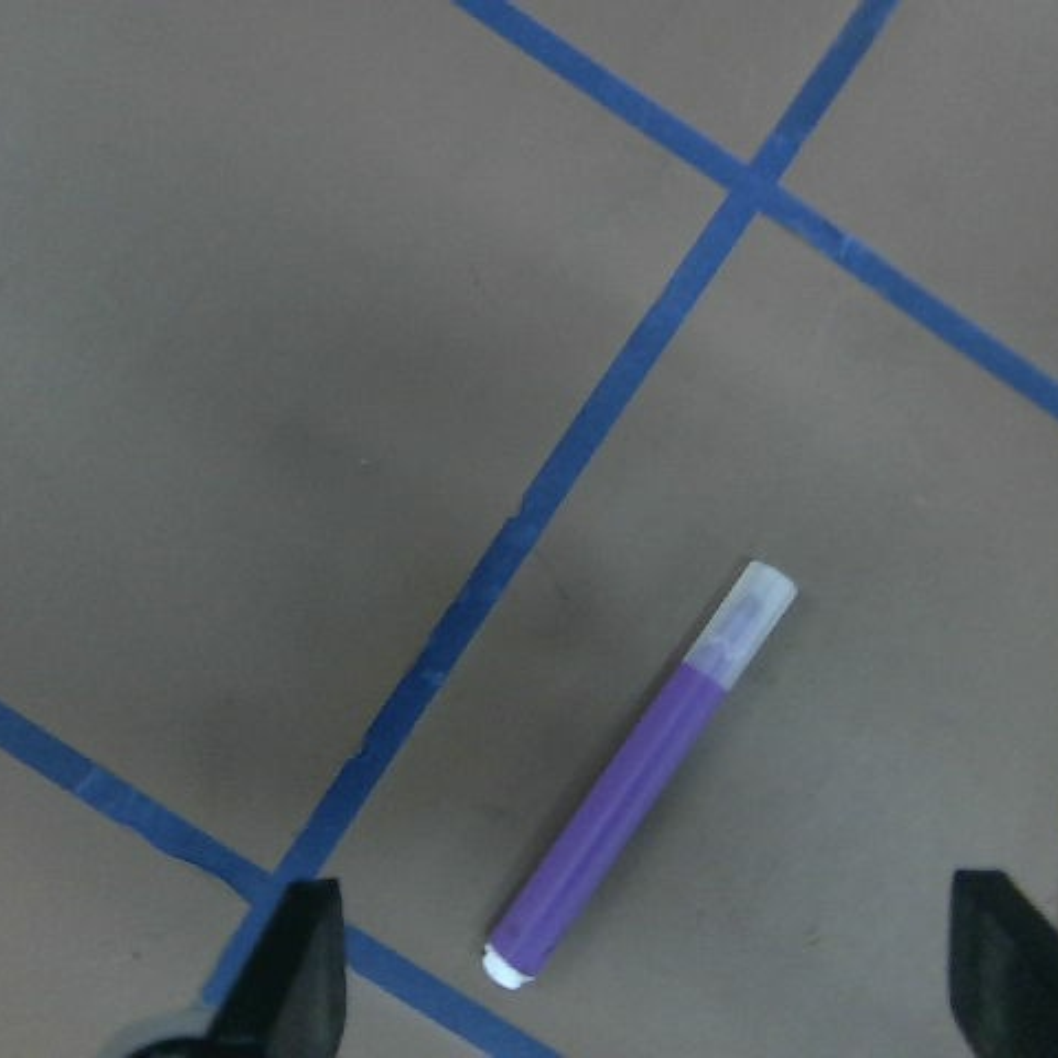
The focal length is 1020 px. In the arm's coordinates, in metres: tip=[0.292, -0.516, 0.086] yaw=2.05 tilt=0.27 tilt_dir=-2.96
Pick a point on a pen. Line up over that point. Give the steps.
Pen: at (640, 799)
Spot straight below the gripper: (585, 816)
Offset right in the picture ~ 0.014 m
Offset up in the picture ~ 0.004 m
Picture right, in the arm's axes = (cos(yaw), sin(yaw)) = (cos(2.05), sin(2.05)) = (-0.461, 0.887)
Picture up, in the arm's axes = (-sin(yaw), cos(yaw)) = (-0.887, -0.461)
Move = offset right * picture right + offset up * picture up = 0.014 * (-0.461, 0.887) + 0.004 * (-0.887, -0.461) = (-0.010, 0.011) m
New position = tip + move = (0.292, -0.516) + (-0.010, 0.011) = (0.282, -0.505) m
Distance to move = sqrt((-0.010)**2 + 0.011**2) = 0.015 m
Lined up already (within 0.02 m)? 0.015 < 0.02, so yes
